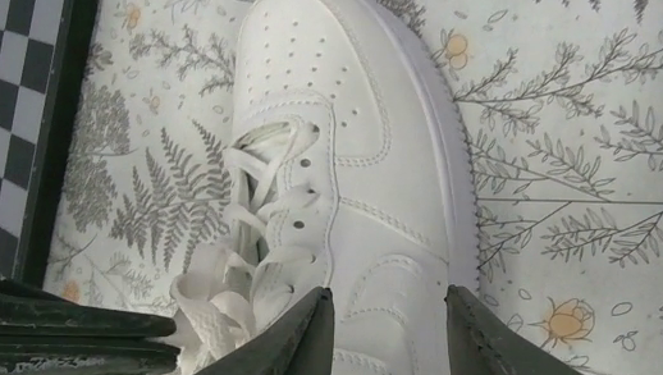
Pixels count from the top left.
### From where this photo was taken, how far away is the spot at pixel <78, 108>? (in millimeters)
About 433 millimeters from the camera.

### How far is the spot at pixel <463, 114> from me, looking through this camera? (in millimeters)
That's 254 millimeters.

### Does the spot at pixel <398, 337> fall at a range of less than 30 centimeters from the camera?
Yes

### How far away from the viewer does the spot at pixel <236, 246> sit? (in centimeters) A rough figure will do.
About 20 centimeters.

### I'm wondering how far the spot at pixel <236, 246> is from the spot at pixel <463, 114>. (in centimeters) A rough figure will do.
Estimated: 12 centimeters.

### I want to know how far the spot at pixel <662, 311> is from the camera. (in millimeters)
Depth: 198 millimeters.

